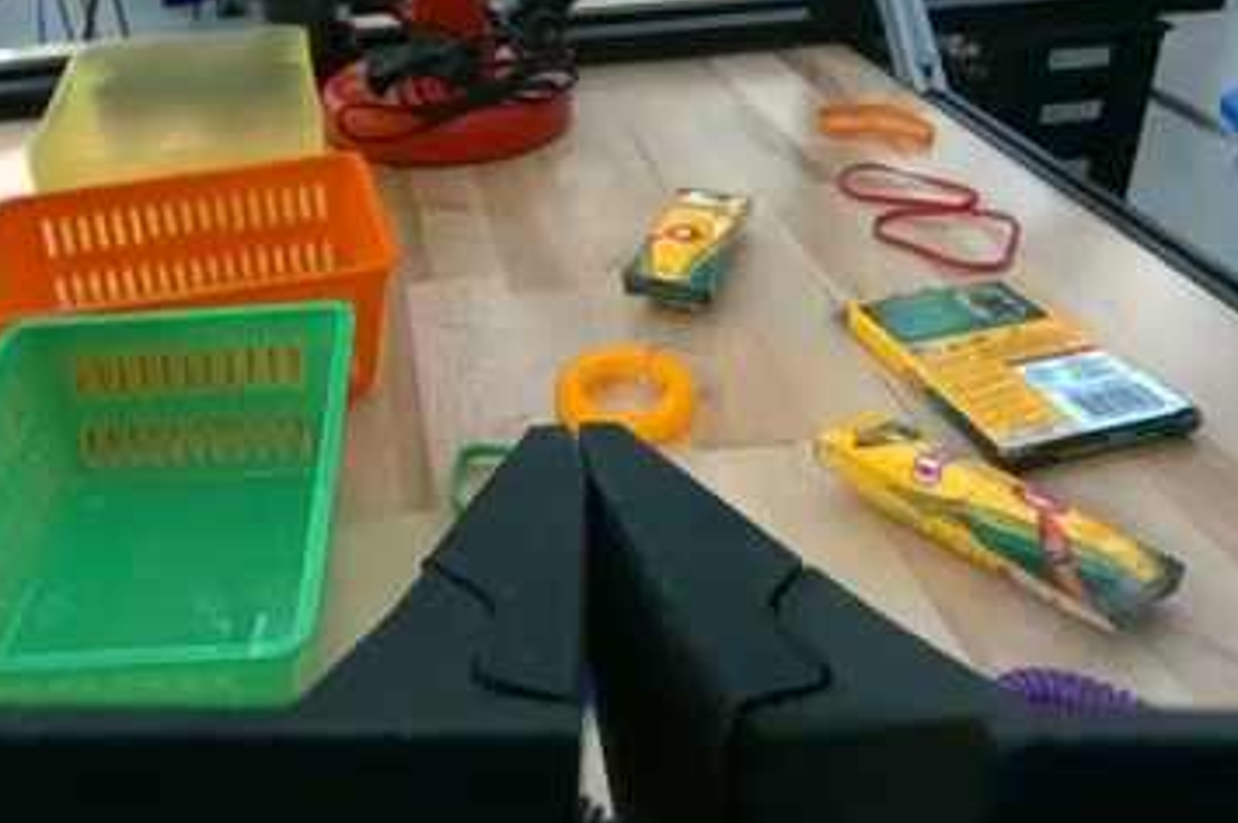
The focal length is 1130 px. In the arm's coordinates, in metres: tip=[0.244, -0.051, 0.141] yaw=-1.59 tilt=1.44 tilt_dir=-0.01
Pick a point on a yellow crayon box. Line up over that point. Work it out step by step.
Yellow crayon box: at (1089, 570)
Going straight down, the gripper lands: below the image
Gap right in the image ≈ 0.139 m
Gap up in the image ≈ 0.134 m
Image right, in the arm's axes = (cos(yaw), sin(yaw)) = (cos(-1.59), sin(-1.59)) = (-0.019, -1.000)
Image up, in the arm's axes = (-sin(yaw), cos(yaw)) = (1.000, -0.019)
Move = gap right · image right + gap up · image up = 0.139 · (-0.019, -1.000) + 0.134 · (1.000, -0.019) = (0.131, -0.142) m
New position = tip + move = (0.244, -0.051) + (0.131, -0.142) = (0.375, -0.193) m
Distance to move = √(0.131² + (-0.142)²) = 0.193 m
Lined up before moving (within 0.02 m)? 0.193 ≥ 0.02, so no
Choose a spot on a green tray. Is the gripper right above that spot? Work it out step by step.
Green tray: at (92, 559)
Going straight down, the gripper lands: below the image
Gap right in the image ≈ -0.139 m
Gap up in the image ≈ 0.176 m
Image right, in the arm's axes = (cos(yaw), sin(yaw)) = (cos(-1.59), sin(-1.59)) = (-0.019, -1.000)
Image up, in the arm's axes = (-sin(yaw), cos(yaw)) = (1.000, -0.019)
Move = gap right · image right + gap up · image up = -0.139 · (-0.019, -1.000) + 0.176 · (1.000, -0.019) = (0.179, 0.136) m
New position = tip + move = (0.244, -0.051) + (0.179, 0.136) = (0.423, 0.085) m
Distance to move = √(0.179² + 0.136²) = 0.225 m
Lined up (within 0.02 m)? 0.225 ≥ 0.02, so no
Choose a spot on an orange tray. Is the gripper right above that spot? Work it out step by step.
Orange tray: at (252, 235)
Going straight down, the gripper lands: below the image
Gap right in the image ≈ -0.116 m
Gap up in the image ≈ 0.342 m
Image right, in the arm's axes = (cos(yaw), sin(yaw)) = (cos(-1.59), sin(-1.59)) = (-0.019, -1.000)
Image up, in the arm's axes = (-sin(yaw), cos(yaw)) = (1.000, -0.019)
Move = gap right · image right + gap up · image up = -0.116 · (-0.019, -1.000) + 0.342 · (1.000, -0.019) = (0.344, 0.110) m
New position = tip + move = (0.244, -0.051) + (0.344, 0.110) = (0.588, 0.059) m
Distance to move = √(0.344² + 0.110²) = 0.361 m
Lined up (within 0.02 m)? 0.361 ≥ 0.02, so no
